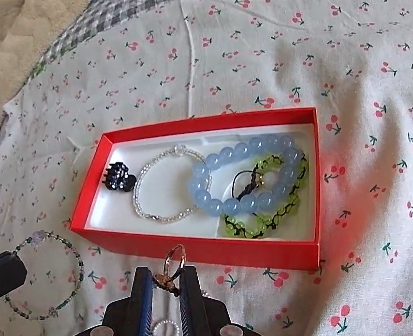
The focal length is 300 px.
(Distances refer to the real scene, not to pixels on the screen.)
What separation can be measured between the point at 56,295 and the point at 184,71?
278mm

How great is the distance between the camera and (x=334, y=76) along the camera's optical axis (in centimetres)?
23.9

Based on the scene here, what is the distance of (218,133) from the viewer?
0.725 ft

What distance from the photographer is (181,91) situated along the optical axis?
31.5 cm

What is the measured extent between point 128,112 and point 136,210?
0.487 feet

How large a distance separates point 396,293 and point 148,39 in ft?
1.257

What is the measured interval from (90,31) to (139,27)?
0.399ft

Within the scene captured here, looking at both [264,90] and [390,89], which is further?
[264,90]

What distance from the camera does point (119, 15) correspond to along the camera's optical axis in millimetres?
406

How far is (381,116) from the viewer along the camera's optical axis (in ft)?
0.681

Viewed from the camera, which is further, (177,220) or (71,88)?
(71,88)

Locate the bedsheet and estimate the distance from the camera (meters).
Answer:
(408, 101), 0.205 meters

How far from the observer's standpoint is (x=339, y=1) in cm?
27.8

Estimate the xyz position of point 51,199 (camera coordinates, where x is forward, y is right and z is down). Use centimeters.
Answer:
(31.5, -18.2, 3.4)

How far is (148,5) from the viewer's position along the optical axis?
385 millimetres

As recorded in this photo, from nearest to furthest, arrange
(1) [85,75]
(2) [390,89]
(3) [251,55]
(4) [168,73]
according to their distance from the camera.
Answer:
1. (2) [390,89]
2. (3) [251,55]
3. (4) [168,73]
4. (1) [85,75]

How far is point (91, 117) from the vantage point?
34.6 centimetres

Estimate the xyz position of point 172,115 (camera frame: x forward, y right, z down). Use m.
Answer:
(0.304, -0.034, -0.054)
